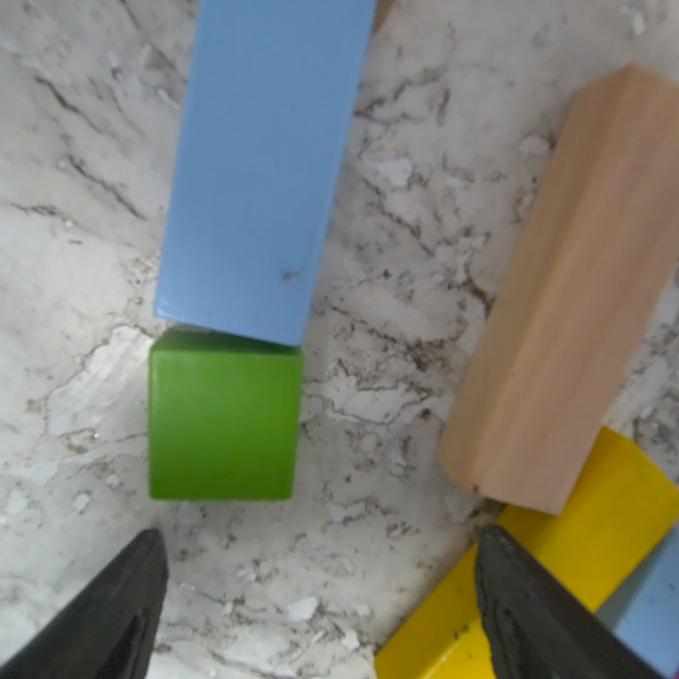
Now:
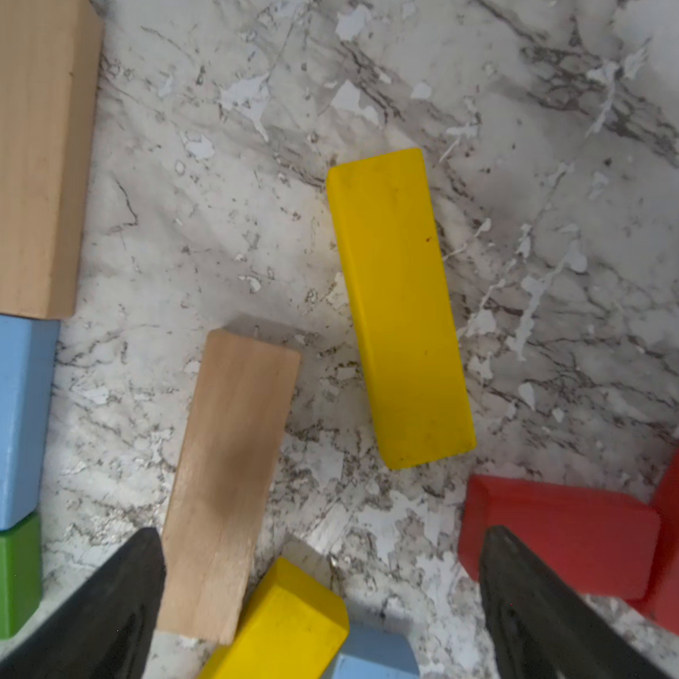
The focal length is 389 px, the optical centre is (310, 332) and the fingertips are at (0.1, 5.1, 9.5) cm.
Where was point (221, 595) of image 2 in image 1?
[563, 454]
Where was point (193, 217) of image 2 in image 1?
out of view
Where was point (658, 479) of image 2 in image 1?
out of view
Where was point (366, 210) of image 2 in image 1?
out of view
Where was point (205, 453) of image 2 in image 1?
[589, 254]
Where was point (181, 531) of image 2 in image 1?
[534, 365]
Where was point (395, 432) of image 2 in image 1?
out of view
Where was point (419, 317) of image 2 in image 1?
out of view
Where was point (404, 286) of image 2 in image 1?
out of view
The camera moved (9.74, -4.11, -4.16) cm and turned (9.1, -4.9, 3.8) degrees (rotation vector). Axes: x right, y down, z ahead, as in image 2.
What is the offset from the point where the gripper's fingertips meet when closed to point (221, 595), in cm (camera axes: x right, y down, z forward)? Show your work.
Same point in image 1: (563, 454)
Lens distortion: small
With the camera's turn undone = (563, 454) rotated by (-9.1, 4.9, -3.8) degrees = (643, 516)
Parallax in x = 643 − 221 = 422 px
Pixels from centre = 643 − 310 = 333 px
Depth = (focal length × move right − pixels from centre × move ahead) ÷ parallax = (389 × 9.74 − 333 × (-4.16)) ÷ 422 = (3788.86 − (-1385.28)) ÷ 422 = 5174.14 ÷ 422 = 12.3 cm
Right of the camera ≈ -2.9 cm
Down from the camera ≈ 7.8 cm
From the fingertips = (right, down, depth) − fingertips = (-2.9, 7.8, 12.3) − (0.1, 5.1, 9.5) = (-3.0, 2.7, 2.8) cm
Between the fingers? no
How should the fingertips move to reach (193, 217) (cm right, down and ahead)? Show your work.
Same point in image 1: out of view, so can't triangulate
Depth ≈ 13.0 cm
Right of the camera ≈ -3.9 cm
Down from the camera ≈ -3.6 cm
From the fingertips = (right, down, depth) − fingertips = (-3.9, -3.6, 13.0) − (0.1, 5.1, 9.5) = (-4.0, -8.7, 3.5) cm
Between the fingers? no
